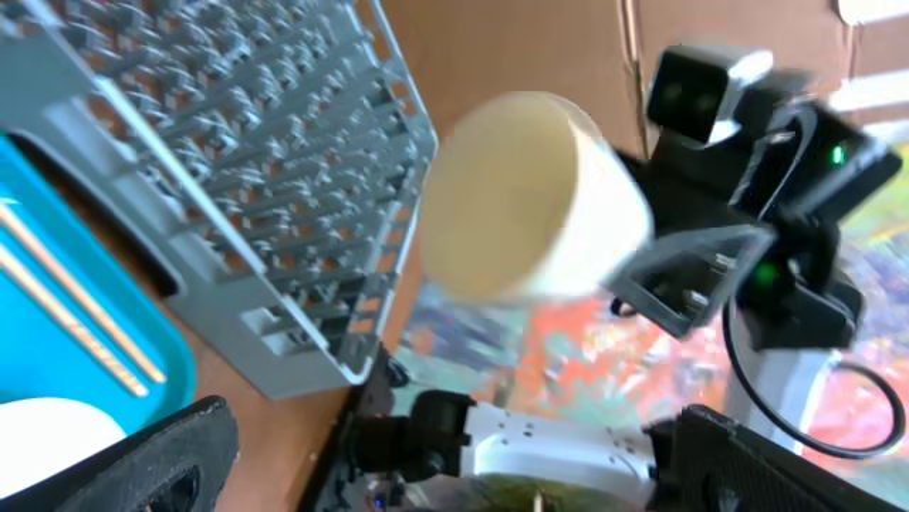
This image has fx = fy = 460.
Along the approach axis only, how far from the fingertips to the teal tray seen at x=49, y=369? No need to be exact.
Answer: roughly 16 centimetres
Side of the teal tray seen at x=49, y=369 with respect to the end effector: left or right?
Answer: left
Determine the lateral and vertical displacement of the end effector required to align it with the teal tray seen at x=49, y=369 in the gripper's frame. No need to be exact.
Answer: left by 26 centimetres / down by 12 centimetres
